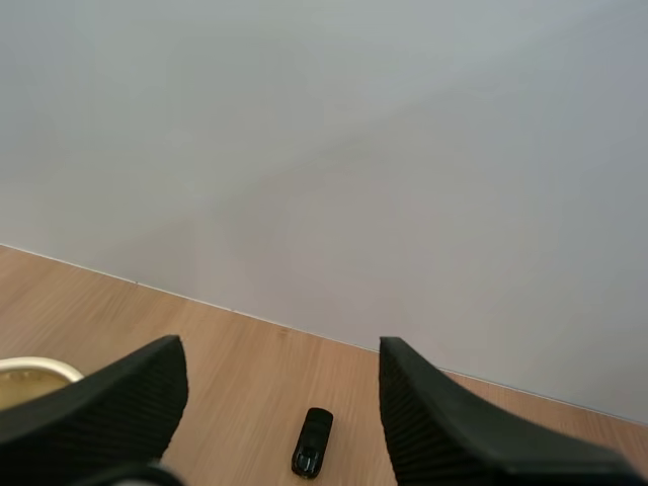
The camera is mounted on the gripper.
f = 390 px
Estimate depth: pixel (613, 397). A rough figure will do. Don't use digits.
Sixteen inches.
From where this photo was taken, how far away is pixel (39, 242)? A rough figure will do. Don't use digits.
Twenty inches.
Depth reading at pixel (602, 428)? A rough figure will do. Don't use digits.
Sixteen inches.
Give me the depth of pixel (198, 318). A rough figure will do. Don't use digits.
Nineteen inches.
